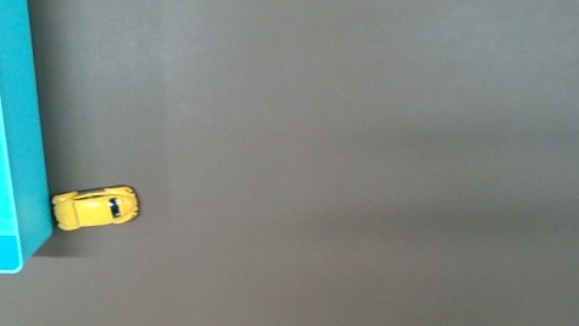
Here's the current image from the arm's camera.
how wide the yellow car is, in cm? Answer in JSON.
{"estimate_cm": 4.4}
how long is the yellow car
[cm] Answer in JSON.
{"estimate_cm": 10.7}
